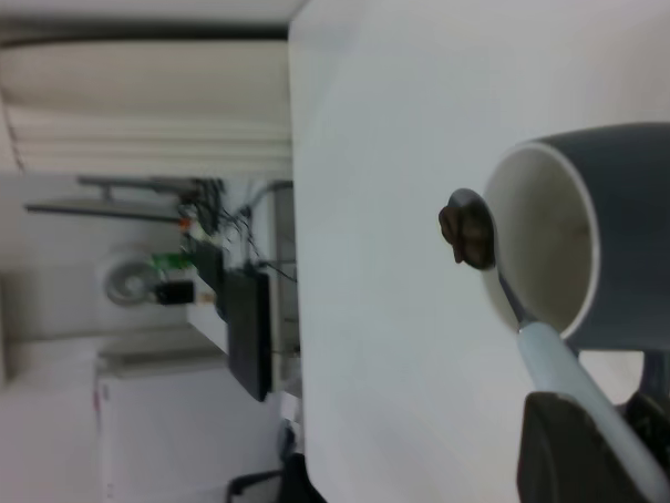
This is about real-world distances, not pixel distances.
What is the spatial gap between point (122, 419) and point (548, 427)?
277.5cm

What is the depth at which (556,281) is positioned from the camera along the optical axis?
0.286 meters

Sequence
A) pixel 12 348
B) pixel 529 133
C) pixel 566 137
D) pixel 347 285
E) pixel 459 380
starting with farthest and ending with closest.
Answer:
pixel 12 348
pixel 347 285
pixel 459 380
pixel 529 133
pixel 566 137

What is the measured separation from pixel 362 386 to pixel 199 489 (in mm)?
2362

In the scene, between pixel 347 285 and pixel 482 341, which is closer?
pixel 482 341

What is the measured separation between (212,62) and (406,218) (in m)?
0.383

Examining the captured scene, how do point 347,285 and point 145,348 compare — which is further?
point 145,348

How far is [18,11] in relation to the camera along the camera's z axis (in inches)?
29.60

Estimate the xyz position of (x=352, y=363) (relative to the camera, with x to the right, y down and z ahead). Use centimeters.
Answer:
(1.8, 11.5, 68.6)

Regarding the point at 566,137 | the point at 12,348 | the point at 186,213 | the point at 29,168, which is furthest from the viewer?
the point at 12,348

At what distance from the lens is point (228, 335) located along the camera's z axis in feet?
5.039

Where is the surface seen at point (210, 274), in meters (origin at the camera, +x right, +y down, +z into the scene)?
(-0.338, 0.062, 1.833)

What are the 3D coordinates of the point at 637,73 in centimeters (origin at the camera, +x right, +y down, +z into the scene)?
(13.9, -8.2, 31.4)

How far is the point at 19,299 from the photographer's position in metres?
2.664

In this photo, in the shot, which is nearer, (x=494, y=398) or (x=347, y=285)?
(x=494, y=398)

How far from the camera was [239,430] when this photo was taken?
284.0 cm

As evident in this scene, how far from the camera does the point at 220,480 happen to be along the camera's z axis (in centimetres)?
282.1

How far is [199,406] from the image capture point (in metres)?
2.773

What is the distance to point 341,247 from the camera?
2.285 feet

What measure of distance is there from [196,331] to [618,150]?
111.28 inches

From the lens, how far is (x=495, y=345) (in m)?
0.436

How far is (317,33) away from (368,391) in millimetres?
381

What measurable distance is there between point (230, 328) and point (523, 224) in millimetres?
1290
